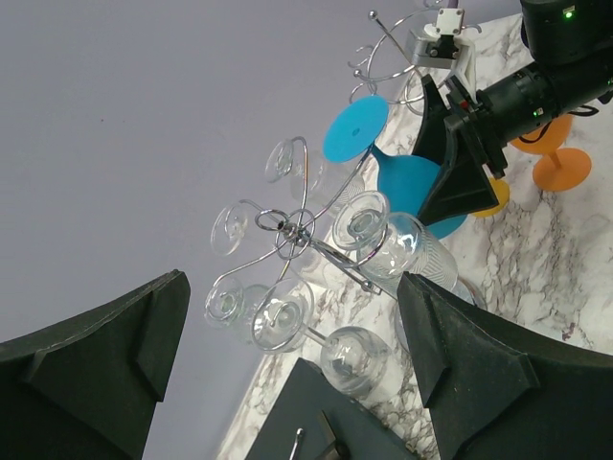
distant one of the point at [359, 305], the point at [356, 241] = point at [359, 305]
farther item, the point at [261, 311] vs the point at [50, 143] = point at [50, 143]
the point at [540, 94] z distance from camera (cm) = 32.3
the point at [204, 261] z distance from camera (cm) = 72.1
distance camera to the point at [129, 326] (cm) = 10.5
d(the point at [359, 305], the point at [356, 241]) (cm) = 43.3
